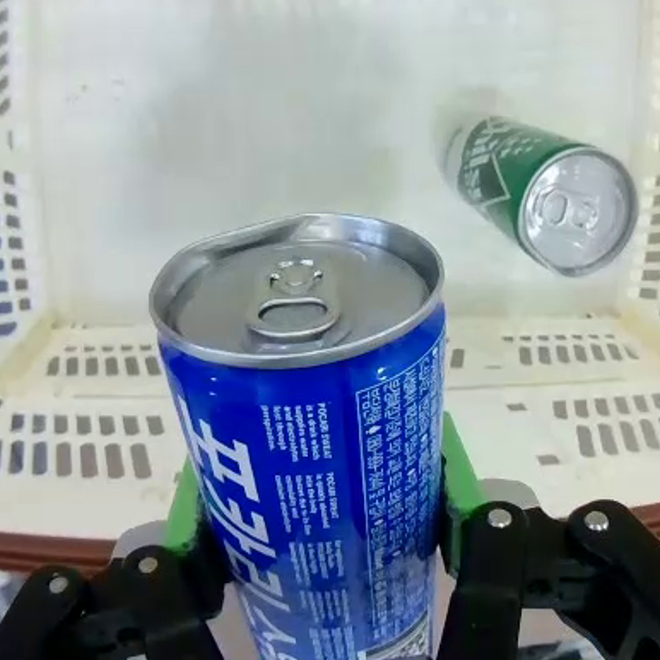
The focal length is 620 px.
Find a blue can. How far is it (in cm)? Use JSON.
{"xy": [301, 455], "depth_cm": 9.7}
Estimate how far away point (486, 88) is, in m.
0.332
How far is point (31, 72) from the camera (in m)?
0.308
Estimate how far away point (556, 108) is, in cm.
33.8
